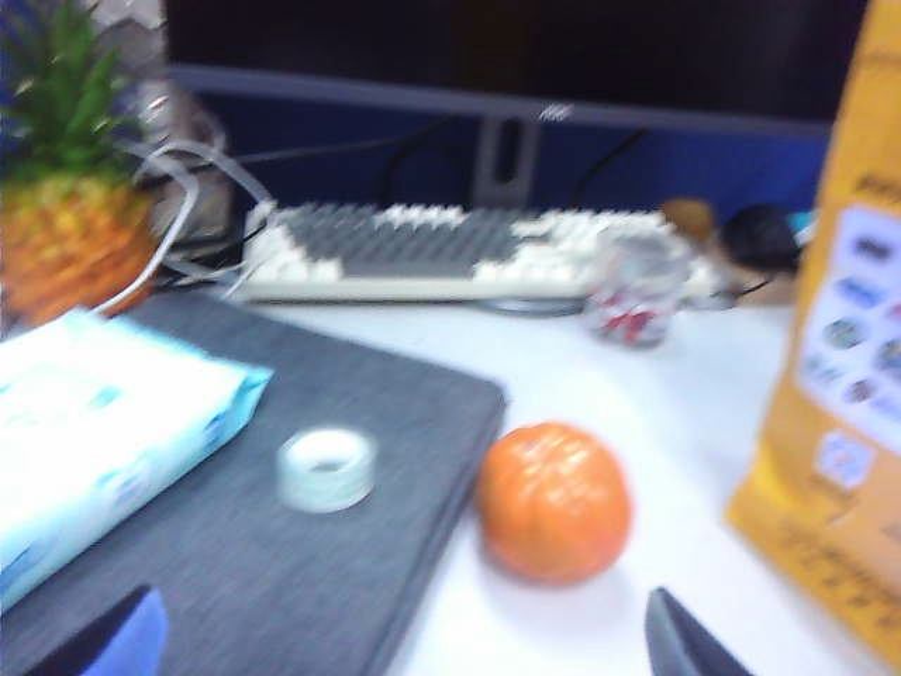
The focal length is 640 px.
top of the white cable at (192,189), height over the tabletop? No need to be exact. Its top is 5 in up.
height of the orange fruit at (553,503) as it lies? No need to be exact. It's 3 in tall.
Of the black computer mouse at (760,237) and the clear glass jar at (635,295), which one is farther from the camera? The black computer mouse is further away.
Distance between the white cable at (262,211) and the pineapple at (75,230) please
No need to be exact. I get 8 in.
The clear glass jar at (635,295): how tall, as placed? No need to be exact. It's 3 in tall.
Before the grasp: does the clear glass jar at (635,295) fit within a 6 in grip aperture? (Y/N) Y
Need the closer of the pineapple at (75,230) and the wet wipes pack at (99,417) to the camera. The wet wipes pack is in front.
